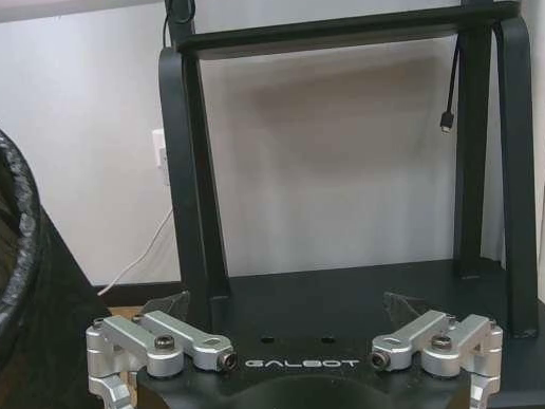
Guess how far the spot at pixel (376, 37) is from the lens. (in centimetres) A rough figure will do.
65
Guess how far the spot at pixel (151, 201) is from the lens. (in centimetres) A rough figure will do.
97
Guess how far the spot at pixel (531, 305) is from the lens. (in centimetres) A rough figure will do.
66
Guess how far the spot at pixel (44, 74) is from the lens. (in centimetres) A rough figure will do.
90
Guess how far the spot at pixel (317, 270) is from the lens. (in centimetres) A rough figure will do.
100
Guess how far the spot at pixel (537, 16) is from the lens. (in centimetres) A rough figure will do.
70
